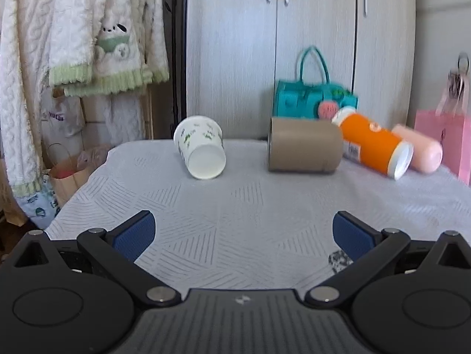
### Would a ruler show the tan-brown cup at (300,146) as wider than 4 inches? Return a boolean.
false

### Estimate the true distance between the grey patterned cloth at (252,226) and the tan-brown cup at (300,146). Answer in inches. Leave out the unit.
6

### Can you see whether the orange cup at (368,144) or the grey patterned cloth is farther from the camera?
orange cup

